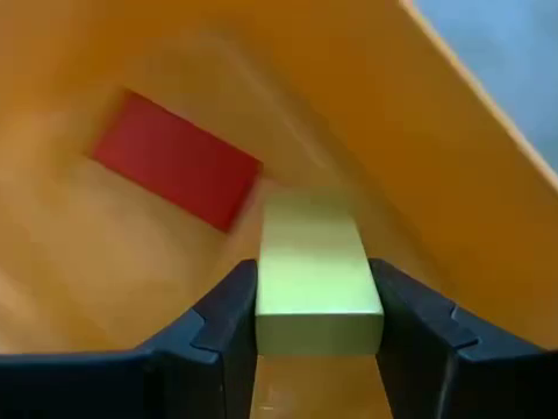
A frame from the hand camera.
Measured from the camera, point (391, 312) is 0.081 m away.
Measured from the camera, the light green block @ (317, 274) is 0.092 m away.
Measured from the camera, the red block @ (177, 175) is 0.143 m away.
